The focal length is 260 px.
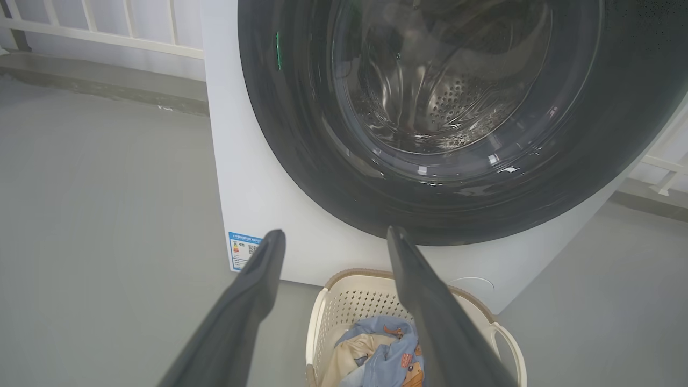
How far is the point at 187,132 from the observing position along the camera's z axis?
1.048m

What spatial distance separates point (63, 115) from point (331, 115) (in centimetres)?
128.7

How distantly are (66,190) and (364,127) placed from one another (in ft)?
2.731

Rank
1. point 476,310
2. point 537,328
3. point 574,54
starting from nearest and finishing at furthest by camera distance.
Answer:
point 574,54
point 476,310
point 537,328

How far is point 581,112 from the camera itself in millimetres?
307

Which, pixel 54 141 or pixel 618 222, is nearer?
pixel 54 141

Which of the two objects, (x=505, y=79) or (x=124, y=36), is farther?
(x=124, y=36)

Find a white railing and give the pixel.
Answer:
[107,37]

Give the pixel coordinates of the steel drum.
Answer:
[457, 102]

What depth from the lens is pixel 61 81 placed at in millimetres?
1151

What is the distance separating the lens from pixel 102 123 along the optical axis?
0.991 metres

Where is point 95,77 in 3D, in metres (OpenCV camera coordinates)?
(-1.140, -0.603, 1.164)

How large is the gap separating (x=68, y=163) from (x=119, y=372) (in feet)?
2.384

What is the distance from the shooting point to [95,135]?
91.5 cm

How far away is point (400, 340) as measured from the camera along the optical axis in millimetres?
396

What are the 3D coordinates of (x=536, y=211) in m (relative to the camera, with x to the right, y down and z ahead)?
(0.271, 0.005, 0.365)

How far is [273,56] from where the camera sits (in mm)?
285

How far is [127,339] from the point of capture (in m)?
0.430

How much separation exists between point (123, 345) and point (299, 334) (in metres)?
0.287
